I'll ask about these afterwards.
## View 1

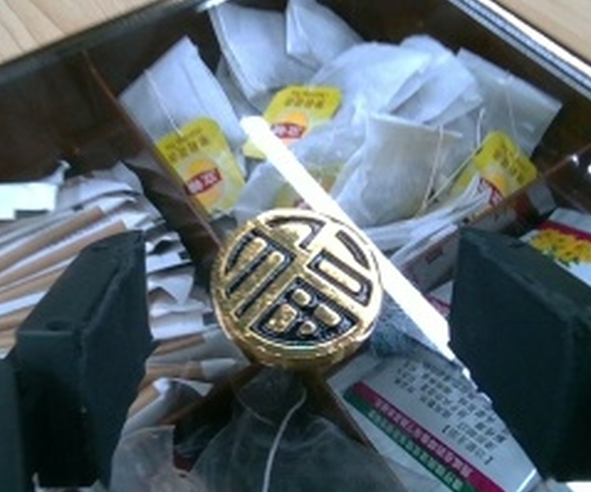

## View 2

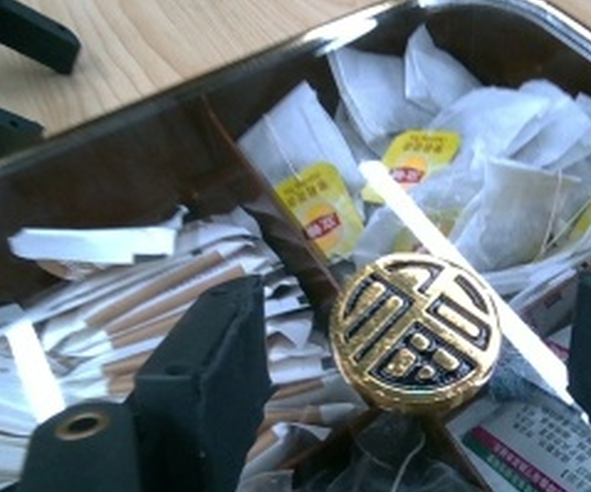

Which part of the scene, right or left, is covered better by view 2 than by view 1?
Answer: Left
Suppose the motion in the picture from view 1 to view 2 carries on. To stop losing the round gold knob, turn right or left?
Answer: Right
